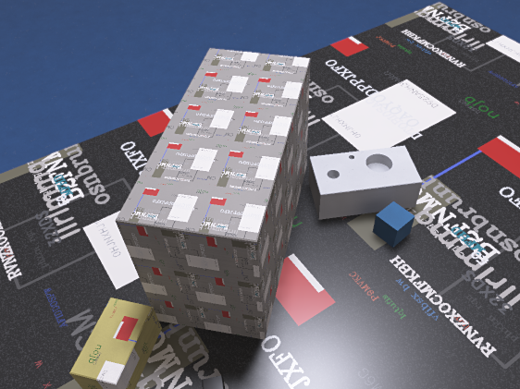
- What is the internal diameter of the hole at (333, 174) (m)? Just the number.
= 0.013
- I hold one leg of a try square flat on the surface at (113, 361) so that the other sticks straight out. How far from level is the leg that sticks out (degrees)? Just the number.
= 90
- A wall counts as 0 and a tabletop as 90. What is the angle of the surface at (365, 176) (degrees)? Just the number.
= 90
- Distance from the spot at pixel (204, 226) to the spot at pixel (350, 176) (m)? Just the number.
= 0.223
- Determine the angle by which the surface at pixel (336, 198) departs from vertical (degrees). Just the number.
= 0
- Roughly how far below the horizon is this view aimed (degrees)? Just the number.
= 47
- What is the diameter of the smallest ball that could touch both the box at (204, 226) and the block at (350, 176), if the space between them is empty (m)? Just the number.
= 0.006
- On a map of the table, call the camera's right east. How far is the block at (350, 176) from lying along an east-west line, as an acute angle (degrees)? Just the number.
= 7
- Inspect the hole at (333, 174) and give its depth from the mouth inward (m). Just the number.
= 0.010
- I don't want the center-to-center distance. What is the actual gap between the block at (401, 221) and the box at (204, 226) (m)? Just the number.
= 0.084
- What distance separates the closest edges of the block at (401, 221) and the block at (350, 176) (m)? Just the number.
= 0.011
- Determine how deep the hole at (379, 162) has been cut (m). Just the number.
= 0.013
